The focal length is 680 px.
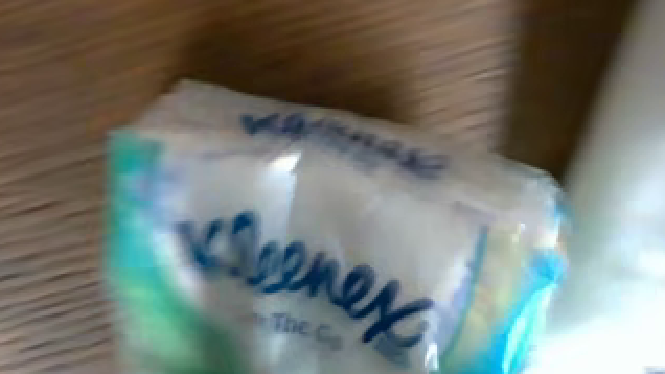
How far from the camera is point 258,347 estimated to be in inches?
3.01

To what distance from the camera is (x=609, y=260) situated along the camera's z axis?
10.1 cm

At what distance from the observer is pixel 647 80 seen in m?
0.10

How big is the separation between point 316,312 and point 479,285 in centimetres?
1.8

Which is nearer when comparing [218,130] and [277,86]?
[218,130]

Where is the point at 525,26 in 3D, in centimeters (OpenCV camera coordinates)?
(2.9, -2.4, 9.9)

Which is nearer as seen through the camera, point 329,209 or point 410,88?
point 329,209

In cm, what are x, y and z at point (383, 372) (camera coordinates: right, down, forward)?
(0.6, 2.0, 7.5)

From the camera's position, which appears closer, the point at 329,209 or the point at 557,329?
the point at 329,209

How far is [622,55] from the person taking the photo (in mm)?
101

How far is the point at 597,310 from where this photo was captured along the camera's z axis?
104mm

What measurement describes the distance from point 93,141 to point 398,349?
0.05 m

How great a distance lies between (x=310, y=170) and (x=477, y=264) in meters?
0.02

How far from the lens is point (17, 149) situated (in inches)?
3.79

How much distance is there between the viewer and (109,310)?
109mm

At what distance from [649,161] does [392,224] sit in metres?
0.05

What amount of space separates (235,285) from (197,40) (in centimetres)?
3.7

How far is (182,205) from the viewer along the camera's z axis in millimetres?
73

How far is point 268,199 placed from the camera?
0.07 metres

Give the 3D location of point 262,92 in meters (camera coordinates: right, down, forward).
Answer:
(-0.010, -0.014, 0.098)
